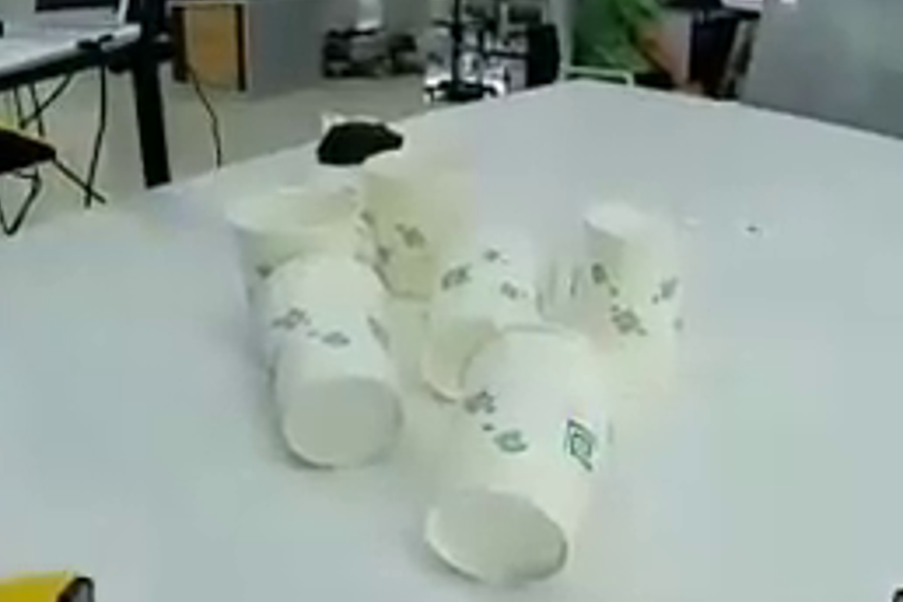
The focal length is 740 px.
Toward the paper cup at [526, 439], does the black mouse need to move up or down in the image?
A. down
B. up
A
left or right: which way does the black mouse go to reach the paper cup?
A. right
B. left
A
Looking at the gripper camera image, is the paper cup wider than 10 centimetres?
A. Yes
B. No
B
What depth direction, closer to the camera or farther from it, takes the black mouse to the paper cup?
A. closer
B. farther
A
